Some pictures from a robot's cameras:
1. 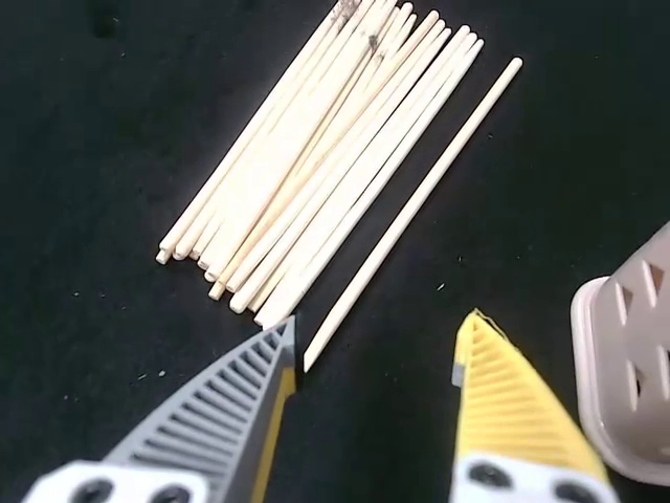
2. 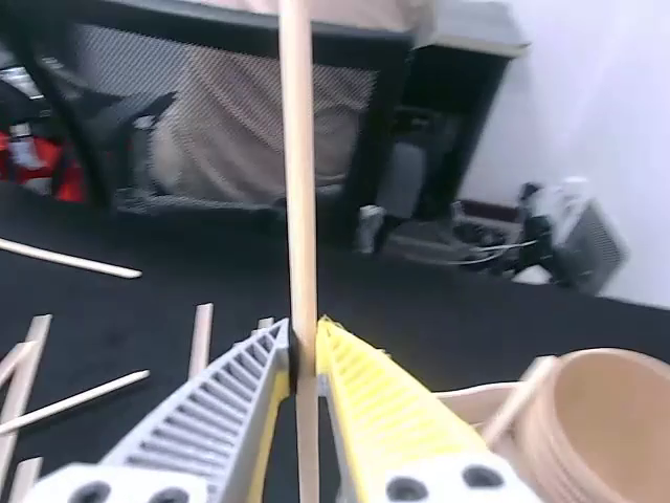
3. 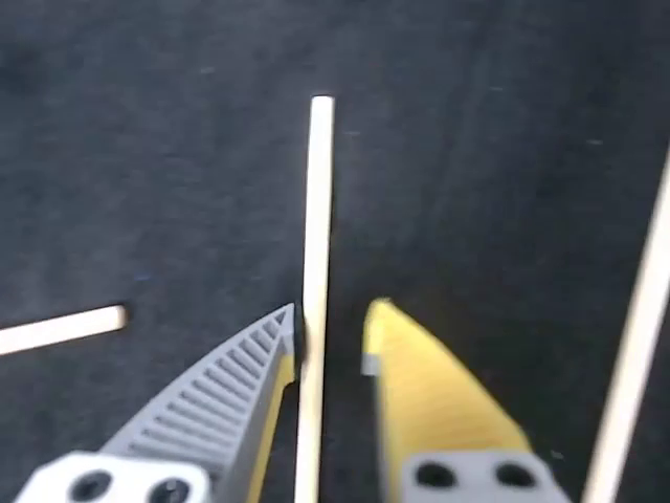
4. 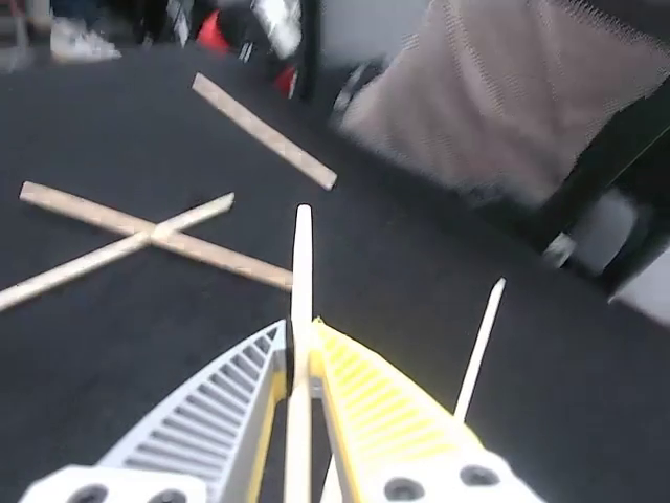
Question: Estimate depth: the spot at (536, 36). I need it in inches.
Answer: 16.7 inches

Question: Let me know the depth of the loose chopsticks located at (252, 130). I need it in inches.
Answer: 18.3 inches

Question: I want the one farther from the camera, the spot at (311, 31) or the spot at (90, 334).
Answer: the spot at (311, 31)

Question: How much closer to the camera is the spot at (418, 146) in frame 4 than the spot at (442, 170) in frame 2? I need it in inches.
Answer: 36.7 inches

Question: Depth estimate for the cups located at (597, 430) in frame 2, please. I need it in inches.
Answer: 9.2 inches

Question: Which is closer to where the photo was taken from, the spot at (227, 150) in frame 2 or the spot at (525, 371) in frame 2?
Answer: the spot at (525, 371) in frame 2

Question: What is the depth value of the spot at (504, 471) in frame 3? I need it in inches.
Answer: 3.0 inches

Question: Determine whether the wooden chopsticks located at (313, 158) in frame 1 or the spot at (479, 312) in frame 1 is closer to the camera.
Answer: the spot at (479, 312) in frame 1

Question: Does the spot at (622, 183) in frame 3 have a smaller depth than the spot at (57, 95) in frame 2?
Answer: yes

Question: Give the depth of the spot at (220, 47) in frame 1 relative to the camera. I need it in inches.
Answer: 10.0 inches

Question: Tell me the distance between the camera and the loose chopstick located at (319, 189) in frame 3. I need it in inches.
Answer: 4.5 inches

